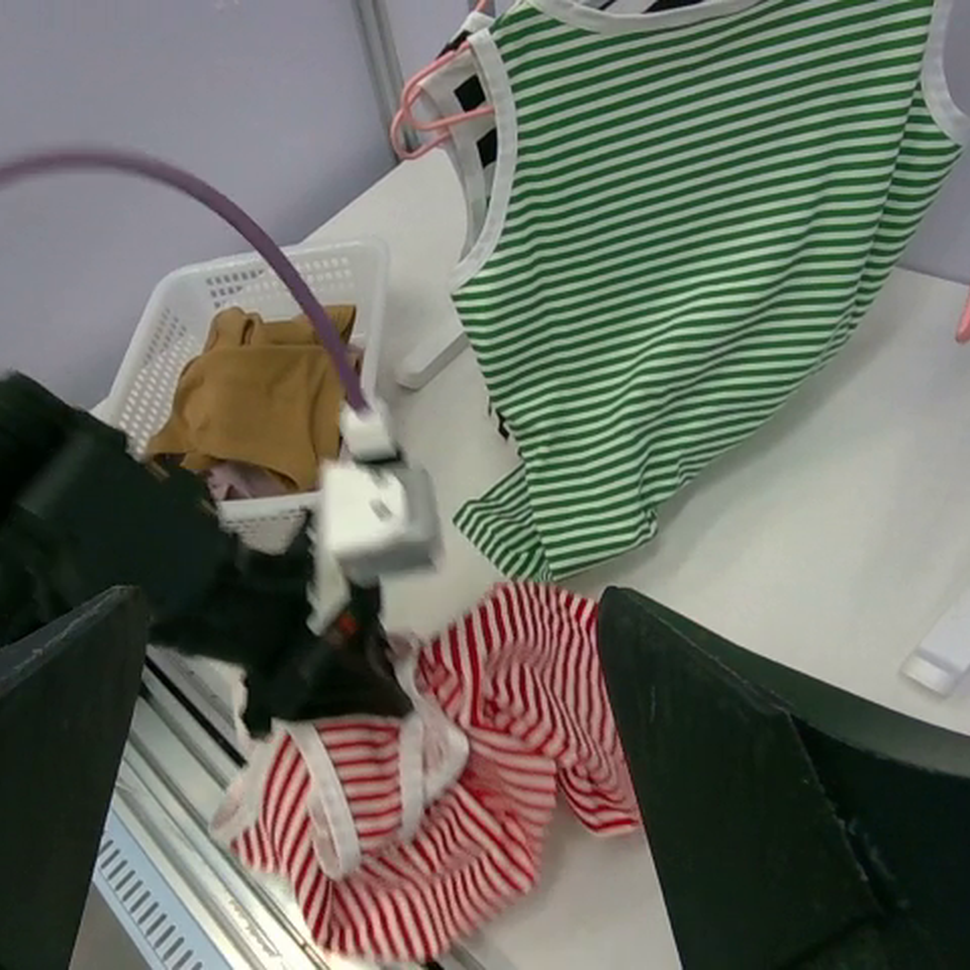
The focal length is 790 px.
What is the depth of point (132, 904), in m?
0.565
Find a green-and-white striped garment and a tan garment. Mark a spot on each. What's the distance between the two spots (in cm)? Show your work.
Green-and-white striped garment: pixel (724, 166), depth ≈ 52.1 cm
Tan garment: pixel (257, 403), depth ≈ 70.0 cm
Offset across the image ≈ 36.3 cm
Depth offset = 70.0 − 52.1 = 17.9 cm
Straight-line distance = √(offset across the image² + depth offset²) = √(36.3² + 17.9²) = 40.5 cm
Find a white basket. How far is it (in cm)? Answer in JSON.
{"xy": [342, 271], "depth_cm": 83.4}
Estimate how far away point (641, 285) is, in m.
0.565
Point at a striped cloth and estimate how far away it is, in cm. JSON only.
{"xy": [514, 675], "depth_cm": 47.4}
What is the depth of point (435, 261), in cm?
93.3
